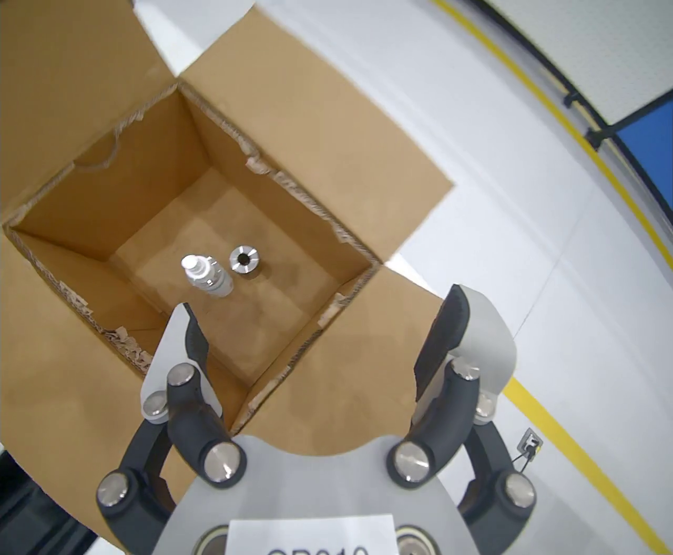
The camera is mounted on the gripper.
In this picture, how far from the camera is the white cap seen at x=190, y=262?
about 27.5 centimeters
What depth does the camera see the surface at x=57, y=309 at?
about 20.9 centimeters
The surface at x=595, y=407 closer than 200 centimeters to the lens?
yes
Tell me the distance from the camera to the surface at x=486, y=106.
about 133.4 centimeters
What is the Euclidean distance between the white cap seen at x=190, y=262 and the surface at x=465, y=132?
about 151.3 centimeters
